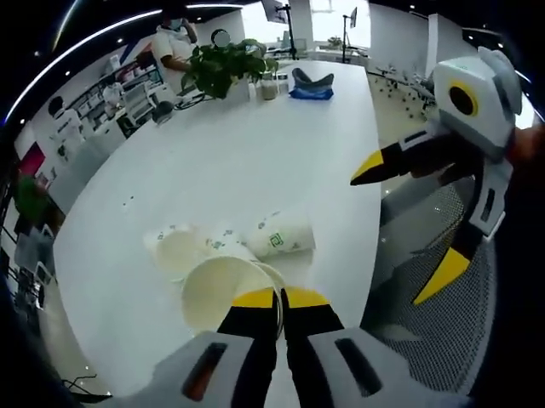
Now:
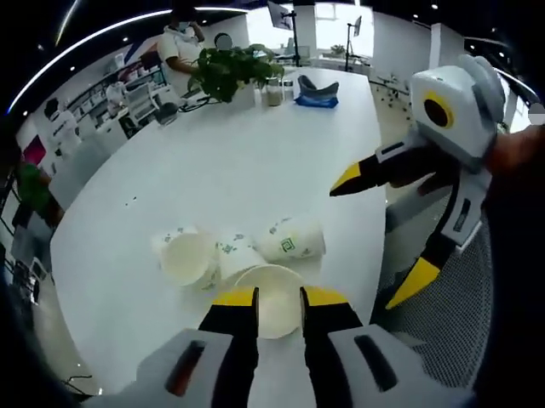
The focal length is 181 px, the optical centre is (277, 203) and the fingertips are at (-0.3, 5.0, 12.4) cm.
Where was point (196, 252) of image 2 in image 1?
[187, 249]
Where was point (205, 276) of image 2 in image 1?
[195, 272]
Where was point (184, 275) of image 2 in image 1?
[176, 272]
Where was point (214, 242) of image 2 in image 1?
[204, 239]
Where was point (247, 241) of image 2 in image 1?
[236, 237]
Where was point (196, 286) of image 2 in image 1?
[187, 282]
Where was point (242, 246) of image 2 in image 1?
[231, 241]
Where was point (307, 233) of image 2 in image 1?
[298, 227]
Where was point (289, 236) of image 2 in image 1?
[277, 231]
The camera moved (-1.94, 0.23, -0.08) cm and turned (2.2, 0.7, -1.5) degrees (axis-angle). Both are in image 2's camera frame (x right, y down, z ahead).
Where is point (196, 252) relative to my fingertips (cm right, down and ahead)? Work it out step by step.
Same point in image 1: (187, 249)
Lens distortion: too large to triangulate
Estimated depth ≈ 20.3 cm
Right of the camera ≈ -10.1 cm
Down from the camera ≈ 6.2 cm
From the fingertips = (right, down, depth) - fingertips = (-10.1, 6.2, 20.3) - (-0.3, 5.0, 12.4) = (-9.8, 1.2, 7.9) cm
Between the fingers? no
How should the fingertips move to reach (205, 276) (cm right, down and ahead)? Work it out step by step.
Same point in image 1: (195, 272)
Lens distortion: too large to triangulate
Estimated depth ≈ 18.8 cm
Right of the camera ≈ -8.5 cm
Down from the camera ≈ 8.6 cm
From the fingertips = (right, down, depth) - fingertips = (-8.5, 8.6, 18.8) - (-0.3, 5.0, 12.4) = (-8.2, 3.6, 6.4) cm
Between the fingers? no
